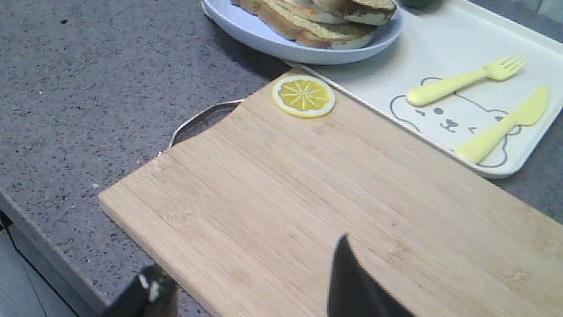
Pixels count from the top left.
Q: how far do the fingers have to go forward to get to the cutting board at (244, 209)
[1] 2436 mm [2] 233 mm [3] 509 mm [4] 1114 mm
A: 2
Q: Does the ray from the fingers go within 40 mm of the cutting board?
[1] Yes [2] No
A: 2
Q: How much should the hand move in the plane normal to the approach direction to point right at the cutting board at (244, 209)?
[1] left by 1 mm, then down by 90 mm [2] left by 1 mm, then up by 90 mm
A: 1
